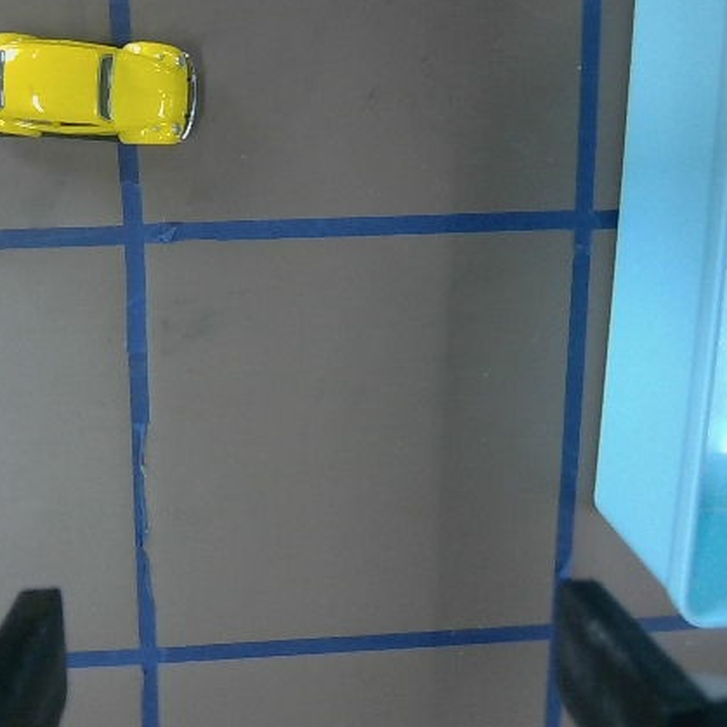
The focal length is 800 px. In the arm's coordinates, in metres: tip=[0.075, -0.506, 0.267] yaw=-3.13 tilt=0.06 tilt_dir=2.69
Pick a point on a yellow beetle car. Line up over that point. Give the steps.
Yellow beetle car: pixel (26, 85)
Spot straight below the gripper: (243, 359)
Offset right in the image ≈ -0.098 m
Offset up in the image ≈ 0.138 m
Image right, in the arm's axes = (cos(yaw), sin(yaw)) = (cos(-3.13), sin(-3.13)) = (-1.000, -0.012)
Image up, in the arm's axes = (-sin(yaw), cos(yaw)) = (0.012, -1.000)
Move = offset right × image right + offset up × image up = -0.098 × (-1.000, -0.012) + 0.138 × (0.012, -1.000) = (0.100, -0.137) m
New position = tip + move = (0.075, -0.506) + (0.100, -0.137) = (0.175, -0.643) m
Distance to move = √(0.100² + (-0.137)²) = 0.170 m
Lined up already (within 0.02 m)? 0.170 ≥ 0.02, so no
